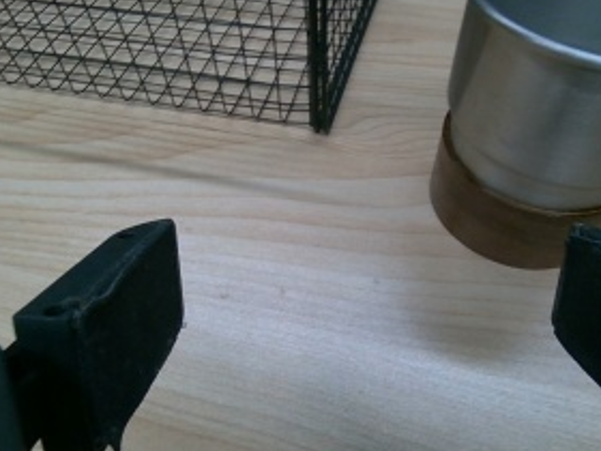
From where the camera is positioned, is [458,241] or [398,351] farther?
[458,241]

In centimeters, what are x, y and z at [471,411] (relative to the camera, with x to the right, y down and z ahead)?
(5.1, 5.5, 13.4)

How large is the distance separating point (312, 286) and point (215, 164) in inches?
2.91

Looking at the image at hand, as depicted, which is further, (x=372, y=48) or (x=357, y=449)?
(x=372, y=48)

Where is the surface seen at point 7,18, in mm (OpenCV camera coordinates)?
(-174, -124, 289)

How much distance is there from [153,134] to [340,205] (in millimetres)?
95

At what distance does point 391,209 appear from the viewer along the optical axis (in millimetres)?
182

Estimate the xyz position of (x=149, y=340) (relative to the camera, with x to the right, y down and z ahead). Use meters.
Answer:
(-0.025, 0.019, 0.080)

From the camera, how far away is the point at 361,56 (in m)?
0.246

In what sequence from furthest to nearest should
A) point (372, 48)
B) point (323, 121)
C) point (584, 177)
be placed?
point (372, 48)
point (323, 121)
point (584, 177)

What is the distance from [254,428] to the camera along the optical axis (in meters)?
0.136

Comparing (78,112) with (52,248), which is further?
(78,112)

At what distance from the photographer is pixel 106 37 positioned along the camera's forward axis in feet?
0.877

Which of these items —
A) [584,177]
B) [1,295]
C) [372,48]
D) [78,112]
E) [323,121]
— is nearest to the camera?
[584,177]

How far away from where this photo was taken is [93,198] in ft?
0.642

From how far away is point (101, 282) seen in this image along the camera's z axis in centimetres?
6.8

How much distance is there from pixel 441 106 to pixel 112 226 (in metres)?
0.154

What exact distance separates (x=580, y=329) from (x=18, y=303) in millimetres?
173

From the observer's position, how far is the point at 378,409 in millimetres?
137

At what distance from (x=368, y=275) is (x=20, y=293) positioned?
12.3 centimetres

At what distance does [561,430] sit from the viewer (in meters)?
0.129

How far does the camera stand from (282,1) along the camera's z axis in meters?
0.285

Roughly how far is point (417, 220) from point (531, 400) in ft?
0.242
